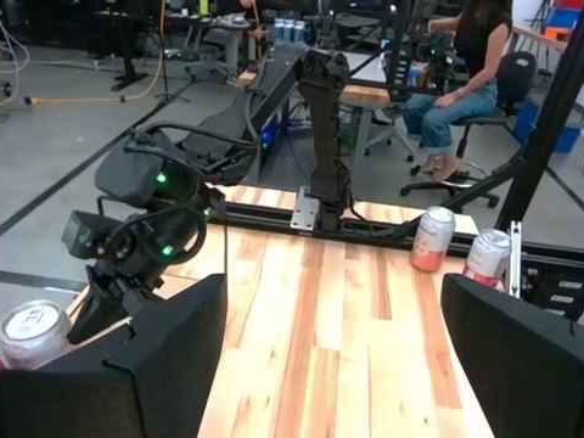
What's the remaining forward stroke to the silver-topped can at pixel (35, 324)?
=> About 0.247 meters.
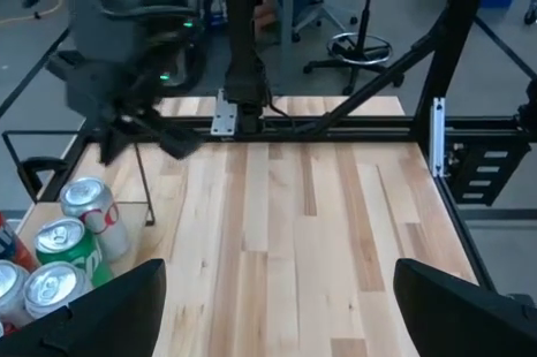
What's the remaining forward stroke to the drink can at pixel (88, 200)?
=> About 0.347 meters.
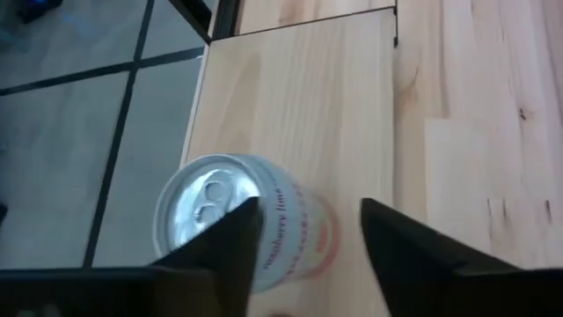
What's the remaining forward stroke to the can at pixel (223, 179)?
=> About 0.019 meters.
